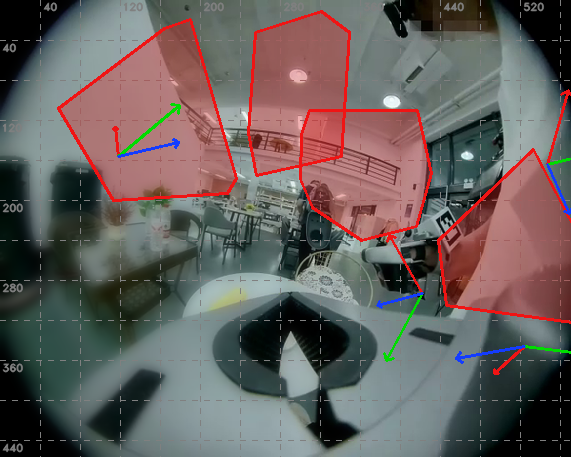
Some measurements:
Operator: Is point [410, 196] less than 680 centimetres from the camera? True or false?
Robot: true
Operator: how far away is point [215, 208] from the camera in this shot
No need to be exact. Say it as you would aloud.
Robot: one hundred sixty-five centimetres
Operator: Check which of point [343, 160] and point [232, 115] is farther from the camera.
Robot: point [232, 115]
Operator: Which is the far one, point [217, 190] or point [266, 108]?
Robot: point [217, 190]
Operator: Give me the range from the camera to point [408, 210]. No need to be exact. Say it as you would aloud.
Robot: three hundred sixty-nine centimetres
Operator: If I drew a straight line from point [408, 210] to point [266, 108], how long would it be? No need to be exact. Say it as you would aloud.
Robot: six hundred seventy centimetres
